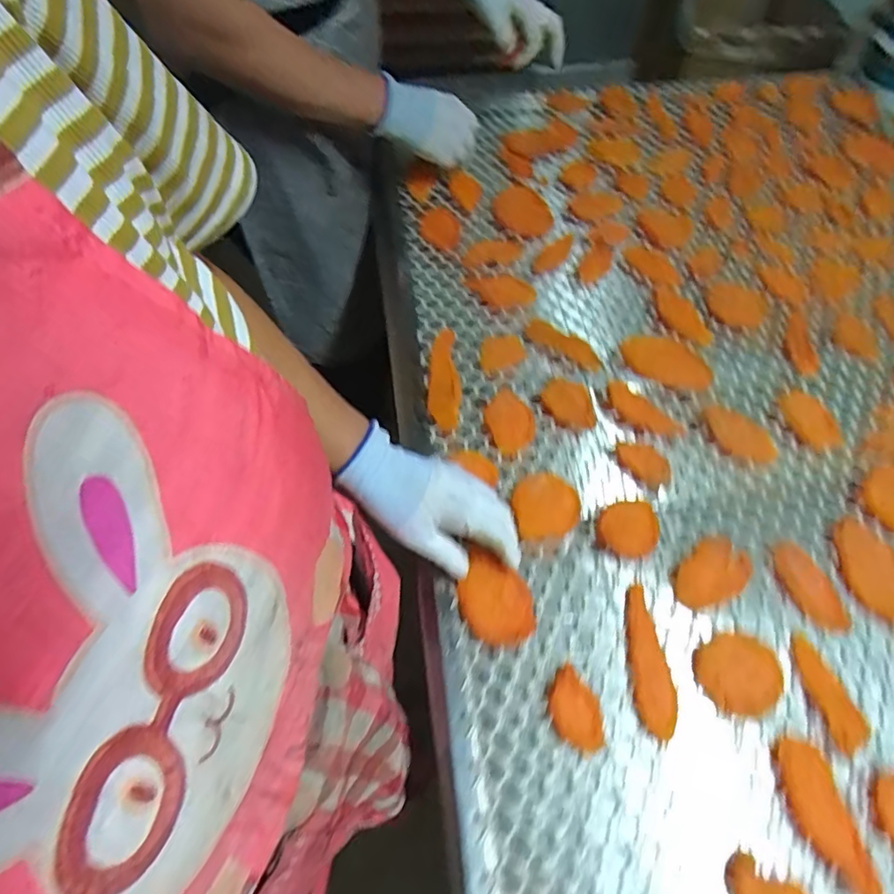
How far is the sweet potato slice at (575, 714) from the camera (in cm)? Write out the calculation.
Opposite edges: (563, 664), (591, 753)
Physical span ≈ 7.5 cm
Apparent span = √((591 - 563)² + (753 - 664)²) = 93 px
Focal length ≈ 570 px
Distance = focal length × physical span / apparent span = 570 × 7.5 / 93 = 46.0 cm
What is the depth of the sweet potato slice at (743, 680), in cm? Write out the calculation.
Opposite edges: (693, 673), (782, 674)
Physical span ≈ 7.4 cm
Apparent span = √((782 - 693)² + (674 - 673)²) = 89 px
Distance = focal length × physical span / apparent span = 570 × 7.4 / 89 = 47.4 cm
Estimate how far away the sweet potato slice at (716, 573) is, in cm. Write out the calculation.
Opposite edges: (732, 543), (680, 603)
Physical span ≈ 7.2 cm
Apparent span = √((732 - 680)² + (603 - 543)²) = 79 px
Distance = focal length × physical span / apparent span = 570 × 7.2 / 79 = 51.9 cm
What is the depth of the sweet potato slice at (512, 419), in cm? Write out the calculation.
Opposite edges: (487, 403), (530, 444)
Physical span ≈ 6.3 cm
Apparent span = √((530 - 487)² + (444 - 403)²) = 59 px
Distance = focal length × physical span / apparent span = 570 × 6.3 / 59 = 60.9 cm
